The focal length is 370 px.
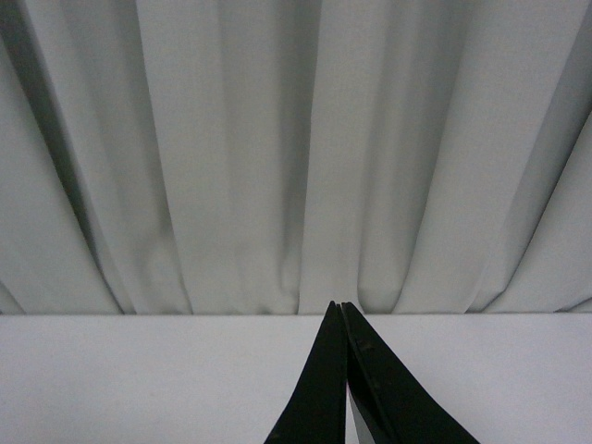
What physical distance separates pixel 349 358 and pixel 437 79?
11.89 inches

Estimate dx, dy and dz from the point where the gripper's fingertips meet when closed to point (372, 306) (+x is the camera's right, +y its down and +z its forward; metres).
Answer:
(0.091, 0.082, 0.379)

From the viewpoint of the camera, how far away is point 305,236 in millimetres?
385

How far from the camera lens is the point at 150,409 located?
1.249 feet

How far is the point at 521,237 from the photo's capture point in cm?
40.2

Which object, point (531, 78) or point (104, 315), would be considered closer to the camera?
point (531, 78)

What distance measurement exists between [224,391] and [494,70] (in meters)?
0.393

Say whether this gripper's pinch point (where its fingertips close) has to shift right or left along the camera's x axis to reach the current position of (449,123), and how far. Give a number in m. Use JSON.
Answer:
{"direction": "right", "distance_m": 0.122}

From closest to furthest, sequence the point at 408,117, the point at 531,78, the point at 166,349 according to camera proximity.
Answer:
1. the point at 531,78
2. the point at 408,117
3. the point at 166,349

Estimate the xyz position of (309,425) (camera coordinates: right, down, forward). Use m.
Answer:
(0.002, 0.033, 0.062)

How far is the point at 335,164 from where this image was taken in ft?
1.088

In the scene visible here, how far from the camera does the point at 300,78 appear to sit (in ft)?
1.026

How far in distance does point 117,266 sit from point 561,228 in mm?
485

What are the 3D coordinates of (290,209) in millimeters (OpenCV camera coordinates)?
(-6, -18, 388)

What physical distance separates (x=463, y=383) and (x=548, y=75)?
313mm

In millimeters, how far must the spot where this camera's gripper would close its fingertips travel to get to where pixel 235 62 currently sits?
250

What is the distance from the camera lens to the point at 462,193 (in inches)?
13.52

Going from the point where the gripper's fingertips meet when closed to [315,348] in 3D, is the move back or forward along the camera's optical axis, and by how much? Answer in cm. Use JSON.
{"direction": "back", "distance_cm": 2.1}

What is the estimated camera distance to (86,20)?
0.907 ft

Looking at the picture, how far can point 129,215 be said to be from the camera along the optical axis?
0.382 metres

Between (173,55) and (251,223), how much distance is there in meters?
0.172

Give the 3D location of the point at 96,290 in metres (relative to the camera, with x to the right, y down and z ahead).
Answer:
(-0.249, 0.080, 0.456)

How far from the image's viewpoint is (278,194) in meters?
0.370

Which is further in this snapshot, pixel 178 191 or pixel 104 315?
pixel 104 315

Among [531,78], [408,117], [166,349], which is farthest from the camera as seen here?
[166,349]

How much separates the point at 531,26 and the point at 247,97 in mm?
216

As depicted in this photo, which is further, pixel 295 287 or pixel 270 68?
pixel 295 287
